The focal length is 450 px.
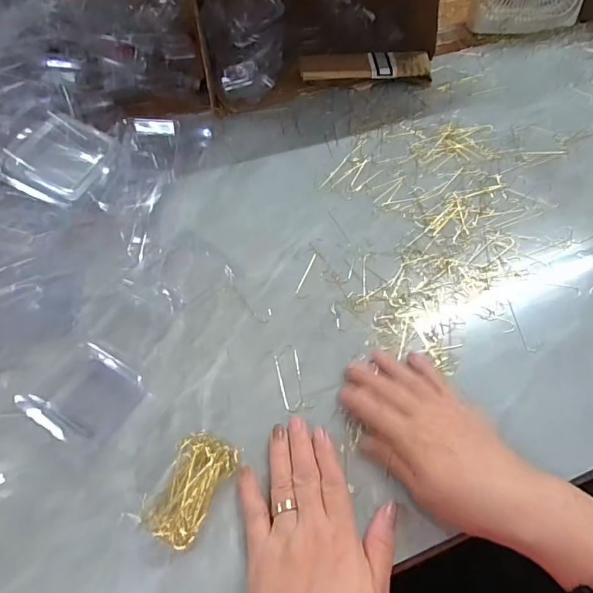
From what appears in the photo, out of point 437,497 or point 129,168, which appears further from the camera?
point 129,168

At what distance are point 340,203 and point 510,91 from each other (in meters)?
0.351

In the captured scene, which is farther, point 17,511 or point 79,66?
point 79,66

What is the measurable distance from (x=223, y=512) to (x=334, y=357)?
0.146m

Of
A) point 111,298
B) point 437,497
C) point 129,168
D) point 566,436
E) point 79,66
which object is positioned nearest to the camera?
point 437,497

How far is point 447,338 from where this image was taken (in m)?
0.408

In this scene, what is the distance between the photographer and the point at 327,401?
389 mm

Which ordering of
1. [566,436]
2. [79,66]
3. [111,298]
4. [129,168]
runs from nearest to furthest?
[566,436] → [111,298] → [129,168] → [79,66]

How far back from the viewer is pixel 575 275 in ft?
1.395

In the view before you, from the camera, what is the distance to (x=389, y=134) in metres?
0.583

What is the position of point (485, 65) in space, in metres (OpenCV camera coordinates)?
(0.307, -0.377, 0.660)

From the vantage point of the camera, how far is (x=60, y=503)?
38.5cm

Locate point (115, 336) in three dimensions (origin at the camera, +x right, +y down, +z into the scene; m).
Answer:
(-0.169, 0.034, 0.457)

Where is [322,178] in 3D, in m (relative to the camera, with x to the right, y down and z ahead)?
(0.034, -0.150, 0.550)

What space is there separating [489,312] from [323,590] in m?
0.264

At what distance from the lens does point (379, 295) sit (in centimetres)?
44.0

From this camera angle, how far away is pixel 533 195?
498 millimetres

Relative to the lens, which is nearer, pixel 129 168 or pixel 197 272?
pixel 197 272

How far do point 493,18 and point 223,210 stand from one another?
2.067 ft

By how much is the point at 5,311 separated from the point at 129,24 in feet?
1.354

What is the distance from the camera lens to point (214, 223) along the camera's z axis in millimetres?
525

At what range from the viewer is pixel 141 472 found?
38.4 centimetres

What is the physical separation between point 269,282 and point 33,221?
258 millimetres
